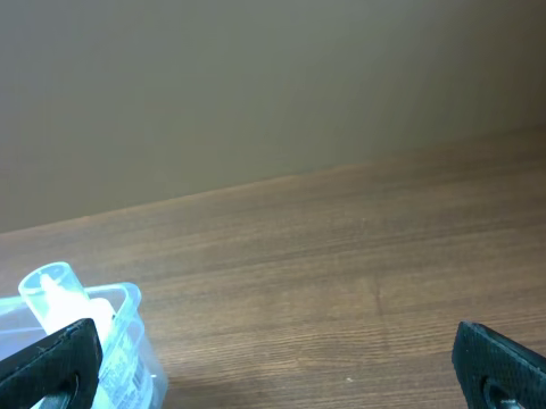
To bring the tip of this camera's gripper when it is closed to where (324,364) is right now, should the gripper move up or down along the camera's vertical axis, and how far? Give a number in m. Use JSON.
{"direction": "down", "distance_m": 0.093}

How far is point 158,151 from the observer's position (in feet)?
2.000

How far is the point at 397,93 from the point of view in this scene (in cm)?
56.1

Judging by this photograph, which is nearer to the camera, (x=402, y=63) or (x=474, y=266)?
(x=474, y=266)

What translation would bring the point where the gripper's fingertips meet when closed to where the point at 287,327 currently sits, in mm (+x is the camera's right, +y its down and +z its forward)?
(10, 78, 241)

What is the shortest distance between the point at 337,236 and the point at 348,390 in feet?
0.657

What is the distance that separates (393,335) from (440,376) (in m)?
0.049

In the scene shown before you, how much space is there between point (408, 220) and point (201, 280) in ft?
0.834

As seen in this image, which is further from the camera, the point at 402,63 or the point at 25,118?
the point at 25,118

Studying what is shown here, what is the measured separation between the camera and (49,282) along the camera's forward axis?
233mm

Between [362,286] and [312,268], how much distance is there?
0.063m

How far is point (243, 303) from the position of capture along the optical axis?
377mm

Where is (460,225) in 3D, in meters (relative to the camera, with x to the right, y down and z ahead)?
(0.212, 0.024, 0.409)

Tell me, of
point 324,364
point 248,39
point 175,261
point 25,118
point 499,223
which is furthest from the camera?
point 25,118

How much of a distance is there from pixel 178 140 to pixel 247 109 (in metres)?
0.124

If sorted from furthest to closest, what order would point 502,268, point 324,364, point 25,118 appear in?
point 25,118 > point 502,268 > point 324,364

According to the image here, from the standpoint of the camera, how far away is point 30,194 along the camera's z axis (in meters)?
0.650

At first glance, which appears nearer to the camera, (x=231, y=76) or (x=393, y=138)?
(x=231, y=76)

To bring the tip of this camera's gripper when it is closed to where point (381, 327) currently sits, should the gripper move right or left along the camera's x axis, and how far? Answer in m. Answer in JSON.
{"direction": "right", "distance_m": 0.089}

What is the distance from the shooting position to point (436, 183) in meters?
0.501

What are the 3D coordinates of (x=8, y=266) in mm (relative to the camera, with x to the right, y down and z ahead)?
(-397, 93, 566)

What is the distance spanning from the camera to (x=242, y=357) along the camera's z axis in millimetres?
318

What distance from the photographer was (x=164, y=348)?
349 millimetres

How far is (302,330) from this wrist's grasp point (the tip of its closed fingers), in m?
0.248

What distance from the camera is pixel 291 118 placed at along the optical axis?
581 mm

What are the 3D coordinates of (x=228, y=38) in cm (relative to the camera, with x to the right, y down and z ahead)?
(-6.3, -23.7, 52.5)

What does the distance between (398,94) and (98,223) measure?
53.3 centimetres
